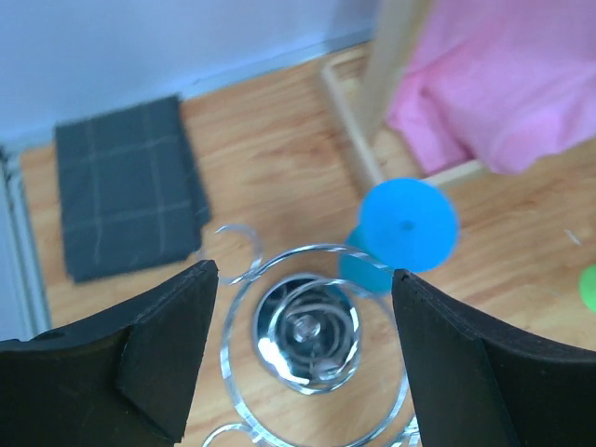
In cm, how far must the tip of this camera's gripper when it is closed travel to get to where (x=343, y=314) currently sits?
34.3

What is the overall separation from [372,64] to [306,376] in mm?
376

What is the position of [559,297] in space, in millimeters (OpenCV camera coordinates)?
(355, 98, 500)

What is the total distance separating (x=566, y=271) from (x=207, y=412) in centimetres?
52.7

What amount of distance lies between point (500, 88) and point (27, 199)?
679 mm

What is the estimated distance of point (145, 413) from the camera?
86 mm

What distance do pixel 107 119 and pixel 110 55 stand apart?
9.0cm

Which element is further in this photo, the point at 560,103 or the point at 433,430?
the point at 560,103

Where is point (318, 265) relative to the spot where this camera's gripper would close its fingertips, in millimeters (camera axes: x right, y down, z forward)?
(22, 36, 360)

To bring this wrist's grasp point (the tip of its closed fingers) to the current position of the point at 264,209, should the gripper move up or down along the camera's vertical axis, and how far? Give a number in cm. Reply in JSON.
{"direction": "up", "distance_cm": 4.3}

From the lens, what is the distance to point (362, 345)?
483mm

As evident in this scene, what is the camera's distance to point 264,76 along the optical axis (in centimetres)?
58.2

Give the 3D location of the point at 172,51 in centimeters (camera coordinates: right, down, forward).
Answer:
(-18.8, -25.1, 51.6)

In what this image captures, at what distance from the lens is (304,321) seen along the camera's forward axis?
0.465 m

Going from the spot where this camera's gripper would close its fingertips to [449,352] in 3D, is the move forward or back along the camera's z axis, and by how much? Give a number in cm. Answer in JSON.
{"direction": "back", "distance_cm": 6.0}

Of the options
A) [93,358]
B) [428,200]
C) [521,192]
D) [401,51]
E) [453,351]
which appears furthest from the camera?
[521,192]

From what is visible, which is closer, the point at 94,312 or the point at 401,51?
the point at 401,51

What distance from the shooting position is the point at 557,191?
538 mm

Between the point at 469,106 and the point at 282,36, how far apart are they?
1.000 ft

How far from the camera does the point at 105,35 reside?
0.455 m

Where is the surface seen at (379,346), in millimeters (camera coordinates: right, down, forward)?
(101, 160, 483)

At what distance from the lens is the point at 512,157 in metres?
0.459

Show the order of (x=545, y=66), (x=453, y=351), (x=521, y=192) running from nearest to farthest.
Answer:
(x=453, y=351) < (x=545, y=66) < (x=521, y=192)

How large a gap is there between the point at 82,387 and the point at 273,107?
0.550m

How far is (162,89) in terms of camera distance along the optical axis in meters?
0.575

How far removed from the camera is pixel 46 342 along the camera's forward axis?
66mm

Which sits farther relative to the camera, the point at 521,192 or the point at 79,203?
the point at 521,192
